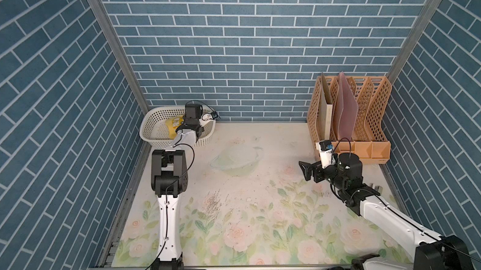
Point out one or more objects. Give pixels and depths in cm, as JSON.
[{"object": "pink file folder", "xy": [345, 106], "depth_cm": 93.7}]
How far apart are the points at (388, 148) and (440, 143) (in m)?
0.249
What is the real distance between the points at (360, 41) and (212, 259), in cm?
103.0
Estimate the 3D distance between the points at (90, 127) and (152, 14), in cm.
47.0
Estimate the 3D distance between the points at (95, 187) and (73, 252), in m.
0.212
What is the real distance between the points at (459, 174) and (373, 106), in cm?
53.0
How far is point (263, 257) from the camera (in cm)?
80.5
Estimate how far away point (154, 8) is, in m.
0.829
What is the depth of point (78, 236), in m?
0.729
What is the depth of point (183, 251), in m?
0.822
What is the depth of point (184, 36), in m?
0.906
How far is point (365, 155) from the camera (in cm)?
105.4
